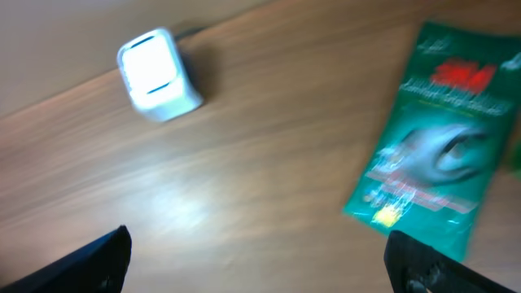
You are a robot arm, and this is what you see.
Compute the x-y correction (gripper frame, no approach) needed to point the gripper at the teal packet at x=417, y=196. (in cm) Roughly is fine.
19 cm right / 12 cm down

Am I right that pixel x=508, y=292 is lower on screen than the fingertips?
yes

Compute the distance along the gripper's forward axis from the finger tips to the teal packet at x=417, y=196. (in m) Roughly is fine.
about 0.20 m

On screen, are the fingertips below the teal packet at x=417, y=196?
yes

